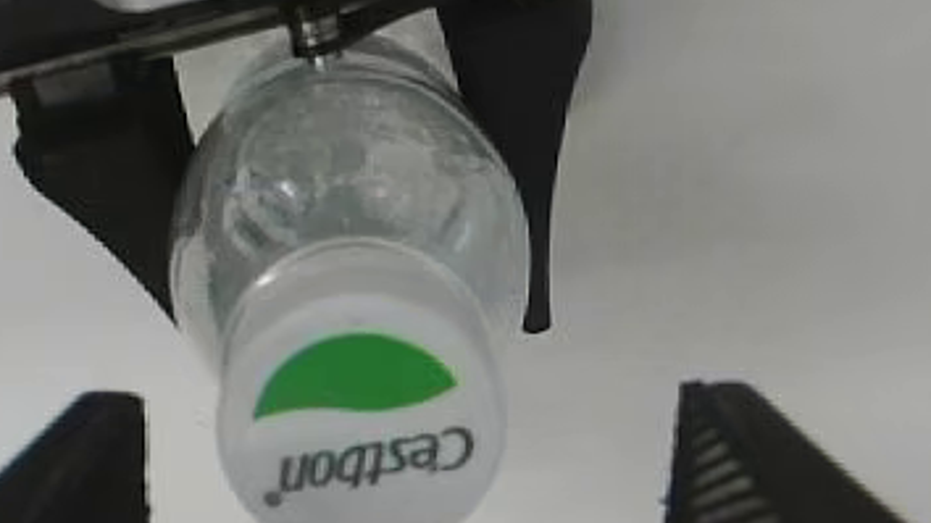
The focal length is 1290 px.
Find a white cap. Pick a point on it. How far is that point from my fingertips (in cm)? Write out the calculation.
Where the fingertips would meet: at (417, 483), depth ≈ 12.1 cm
White cap: at (361, 406), depth ≈ 13.8 cm
Ahead = object depth − fingertip depth = 13.8 − 12.1 = 1.7 cm
Right of the fingertips ≈ -0.6 cm
Down from the fingertips ≈ -0.5 cm
Distance = √(ahead² + right² + down²) = √(1.7² + (-0.6)² + (-0.5)²) = 1.9 cm
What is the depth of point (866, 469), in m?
0.34
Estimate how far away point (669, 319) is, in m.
0.33
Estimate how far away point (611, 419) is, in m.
0.33
